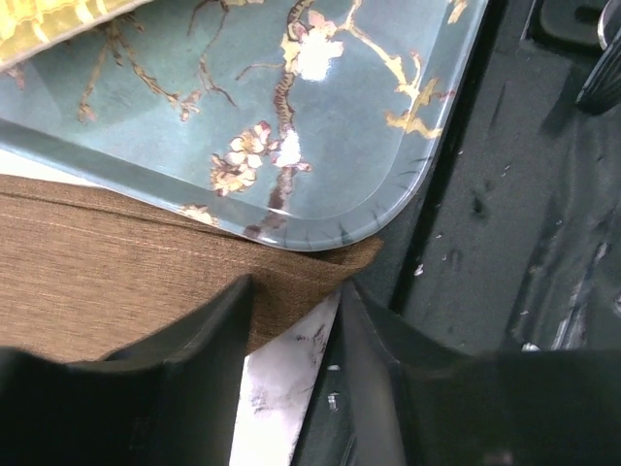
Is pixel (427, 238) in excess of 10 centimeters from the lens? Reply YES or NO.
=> YES
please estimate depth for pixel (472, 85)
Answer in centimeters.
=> roughly 14.7 centimeters
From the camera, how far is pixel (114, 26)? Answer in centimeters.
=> roughly 15.8 centimeters
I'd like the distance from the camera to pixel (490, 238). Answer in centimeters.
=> roughly 14.6 centimeters
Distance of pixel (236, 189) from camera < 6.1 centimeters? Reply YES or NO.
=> NO
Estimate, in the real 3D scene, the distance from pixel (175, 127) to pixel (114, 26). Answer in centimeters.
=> roughly 5.1 centimeters
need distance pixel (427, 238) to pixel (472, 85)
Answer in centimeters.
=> roughly 6.2 centimeters
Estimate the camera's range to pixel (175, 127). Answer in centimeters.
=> roughly 15.5 centimeters
